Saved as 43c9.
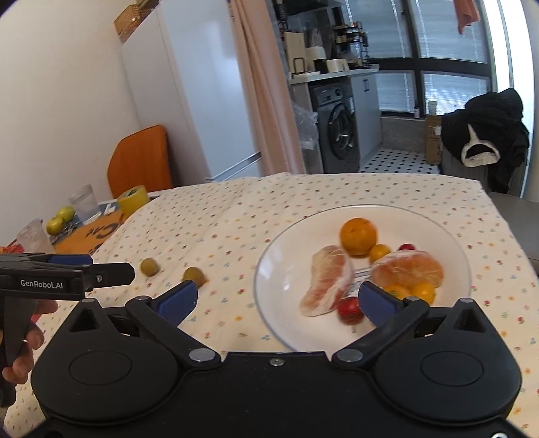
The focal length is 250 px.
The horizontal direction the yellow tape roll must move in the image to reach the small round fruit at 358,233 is right.
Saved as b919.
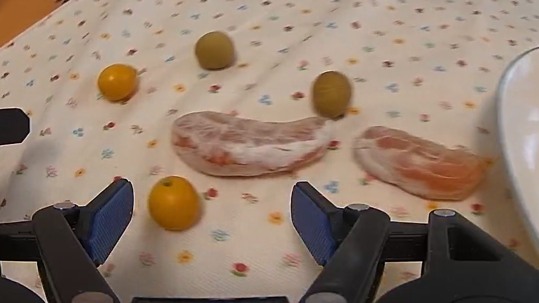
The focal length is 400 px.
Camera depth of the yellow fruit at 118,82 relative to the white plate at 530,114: farther.
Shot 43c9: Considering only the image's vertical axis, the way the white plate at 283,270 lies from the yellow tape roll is down.
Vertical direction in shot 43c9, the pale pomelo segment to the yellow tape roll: up.
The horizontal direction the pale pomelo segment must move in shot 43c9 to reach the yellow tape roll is left.
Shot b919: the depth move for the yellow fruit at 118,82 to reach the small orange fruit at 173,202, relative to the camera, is closer
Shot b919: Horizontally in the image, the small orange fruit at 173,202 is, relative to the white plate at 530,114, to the left.
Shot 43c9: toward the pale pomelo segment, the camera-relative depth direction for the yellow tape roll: closer
